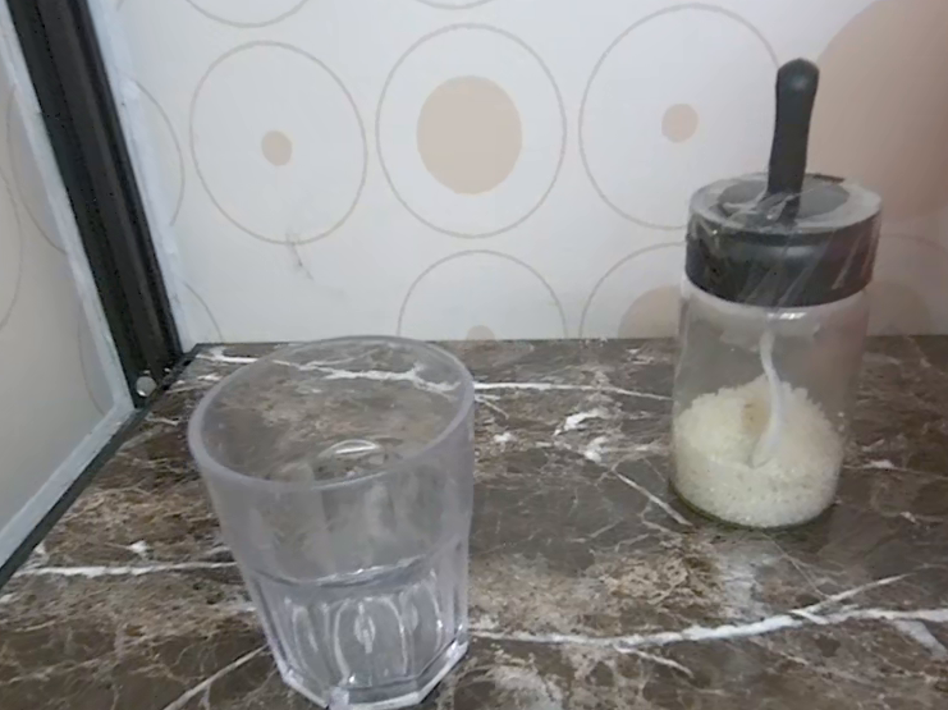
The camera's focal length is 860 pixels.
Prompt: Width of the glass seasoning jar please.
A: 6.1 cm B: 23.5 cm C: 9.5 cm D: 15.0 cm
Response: A

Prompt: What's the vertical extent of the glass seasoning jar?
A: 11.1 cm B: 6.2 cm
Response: A

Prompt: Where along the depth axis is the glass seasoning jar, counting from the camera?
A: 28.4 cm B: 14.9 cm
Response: A

